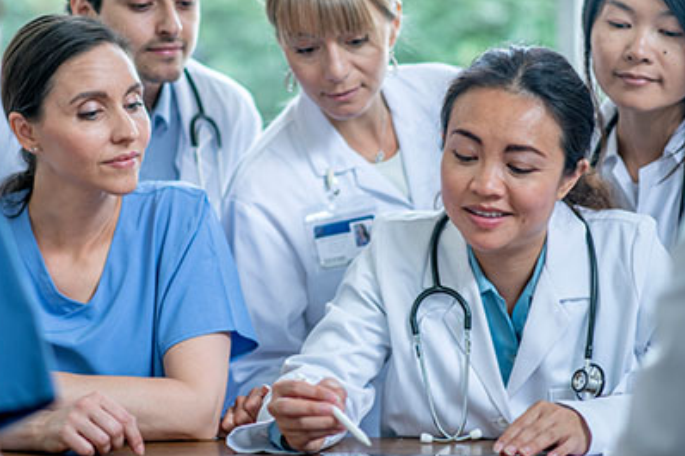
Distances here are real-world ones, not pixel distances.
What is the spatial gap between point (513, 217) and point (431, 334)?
0.81ft

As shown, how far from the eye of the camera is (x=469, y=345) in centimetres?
191

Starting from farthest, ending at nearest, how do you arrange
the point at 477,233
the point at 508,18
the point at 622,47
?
1. the point at 508,18
2. the point at 622,47
3. the point at 477,233

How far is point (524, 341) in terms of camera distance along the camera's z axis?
191 cm

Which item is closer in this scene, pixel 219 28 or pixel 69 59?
pixel 69 59

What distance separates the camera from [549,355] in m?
1.92

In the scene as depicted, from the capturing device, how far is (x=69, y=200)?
210 centimetres

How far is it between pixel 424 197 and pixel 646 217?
2.04 ft

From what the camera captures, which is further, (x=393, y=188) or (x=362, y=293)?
(x=393, y=188)

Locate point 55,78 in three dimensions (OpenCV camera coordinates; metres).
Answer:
(-0.53, -0.28, 2.08)

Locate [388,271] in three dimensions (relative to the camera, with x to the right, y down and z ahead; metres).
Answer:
(0.08, 0.08, 2.01)

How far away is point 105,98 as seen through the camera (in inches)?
82.0

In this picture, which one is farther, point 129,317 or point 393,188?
point 393,188

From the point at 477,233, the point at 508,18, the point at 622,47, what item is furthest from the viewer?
the point at 508,18

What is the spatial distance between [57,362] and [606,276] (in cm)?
97

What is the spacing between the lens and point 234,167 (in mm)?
2822

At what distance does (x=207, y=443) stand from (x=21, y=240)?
20.3 inches

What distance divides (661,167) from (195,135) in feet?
3.57

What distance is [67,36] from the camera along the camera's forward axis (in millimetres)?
2101

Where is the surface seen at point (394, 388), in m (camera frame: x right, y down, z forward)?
(0.09, 0.28, 1.99)

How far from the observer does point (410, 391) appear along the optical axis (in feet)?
6.45

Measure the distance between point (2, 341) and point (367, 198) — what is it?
1.35 metres

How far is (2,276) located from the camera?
48.9 inches
